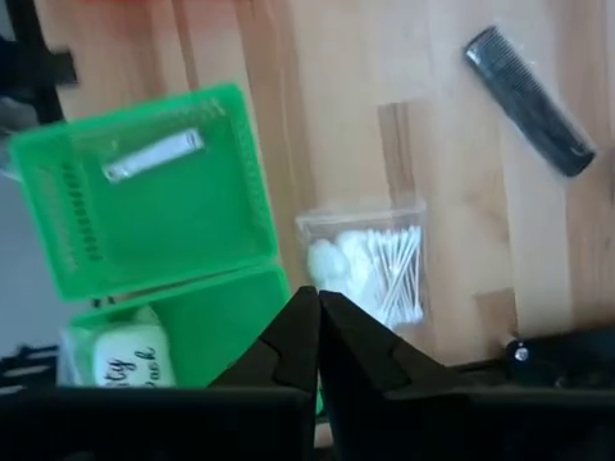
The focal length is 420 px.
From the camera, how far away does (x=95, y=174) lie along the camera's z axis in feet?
1.006

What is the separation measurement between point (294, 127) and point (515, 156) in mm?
168

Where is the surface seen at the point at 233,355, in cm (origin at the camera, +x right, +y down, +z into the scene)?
(-6.0, 10.1, 33.3)

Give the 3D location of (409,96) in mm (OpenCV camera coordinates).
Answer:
(74, -98, 311)

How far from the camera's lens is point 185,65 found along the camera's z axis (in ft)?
0.979

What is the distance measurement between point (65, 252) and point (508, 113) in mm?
330

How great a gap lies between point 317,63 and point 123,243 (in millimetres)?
202

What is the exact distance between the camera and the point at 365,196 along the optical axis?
0.321m

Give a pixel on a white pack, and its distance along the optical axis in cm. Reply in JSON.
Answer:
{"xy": [132, 359], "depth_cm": 27.6}

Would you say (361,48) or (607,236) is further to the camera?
(607,236)

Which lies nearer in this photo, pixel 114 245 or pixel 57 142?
pixel 57 142

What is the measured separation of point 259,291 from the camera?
32.3 centimetres

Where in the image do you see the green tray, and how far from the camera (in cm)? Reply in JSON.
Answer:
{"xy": [156, 206], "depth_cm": 31.4}

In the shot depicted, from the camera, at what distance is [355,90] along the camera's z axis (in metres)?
0.308

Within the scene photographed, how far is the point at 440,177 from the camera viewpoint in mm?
322

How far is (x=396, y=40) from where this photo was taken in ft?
0.995

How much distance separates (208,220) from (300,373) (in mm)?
269

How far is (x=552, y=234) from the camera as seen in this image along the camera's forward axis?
0.334m

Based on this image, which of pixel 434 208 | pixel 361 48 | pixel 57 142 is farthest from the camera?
pixel 434 208
